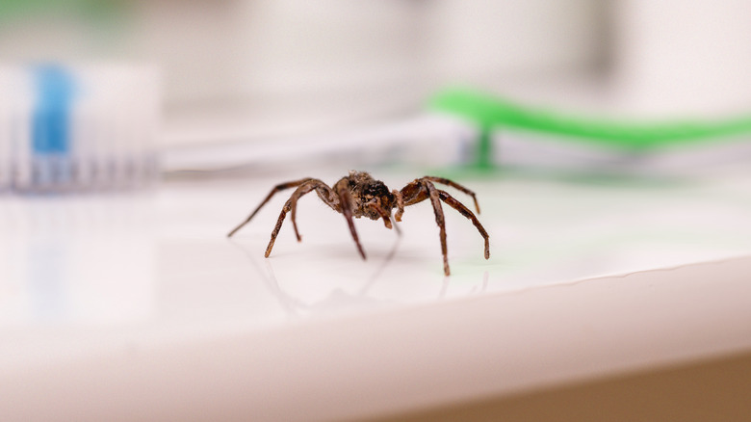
- viewer distance to the brown spider at (372, 203): 15 centimetres
